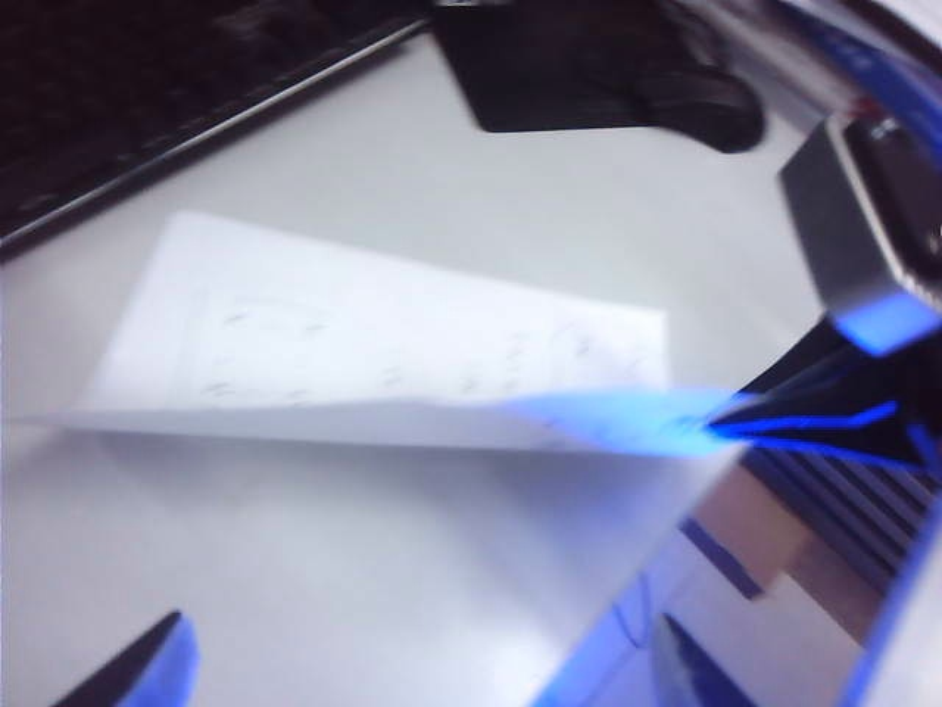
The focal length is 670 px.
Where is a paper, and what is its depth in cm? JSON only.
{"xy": [256, 332], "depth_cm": 34.7}
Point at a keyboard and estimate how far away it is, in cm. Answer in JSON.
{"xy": [115, 84], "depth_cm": 36.2}
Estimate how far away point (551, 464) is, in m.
0.347
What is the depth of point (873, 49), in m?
0.530
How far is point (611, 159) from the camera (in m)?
0.499
